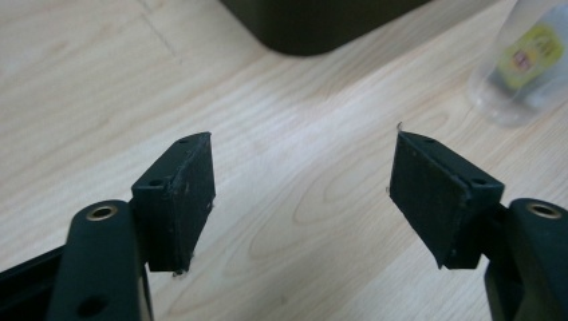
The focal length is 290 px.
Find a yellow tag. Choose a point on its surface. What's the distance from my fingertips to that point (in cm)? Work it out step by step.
Where the fingertips would meet: at (296, 148), depth ≈ 10.8 cm
Yellow tag: at (535, 52), depth ≈ 15.3 cm
Ahead = object depth - fingertip depth = 15.3 - 10.8 = 4.5 cm
Right of the fingertips ≈ 12.9 cm
Down from the fingertips ≈ -5.3 cm
Straight-line distance = sqrt(ahead^2 + right^2 + down^2) = sqrt(4.5^2 + 12.9^2 + (-5.3)^2) = 14.7 cm
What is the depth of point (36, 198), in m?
0.166
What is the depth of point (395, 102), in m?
0.198
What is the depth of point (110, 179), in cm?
17.2
